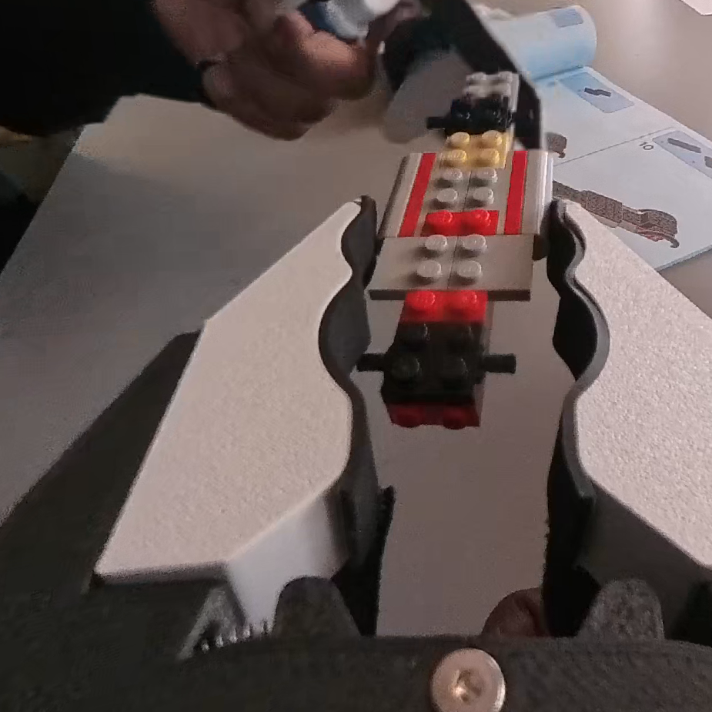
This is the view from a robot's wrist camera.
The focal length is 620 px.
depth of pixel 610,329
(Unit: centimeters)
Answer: That's 9.0cm.
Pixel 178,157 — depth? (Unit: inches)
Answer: About 15.3in from the camera.
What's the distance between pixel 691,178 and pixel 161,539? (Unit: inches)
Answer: That's roughly 12.4in.
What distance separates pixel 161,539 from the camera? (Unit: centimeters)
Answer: It's about 7.3cm away.
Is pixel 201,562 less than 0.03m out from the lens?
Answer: No
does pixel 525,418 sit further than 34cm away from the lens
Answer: No
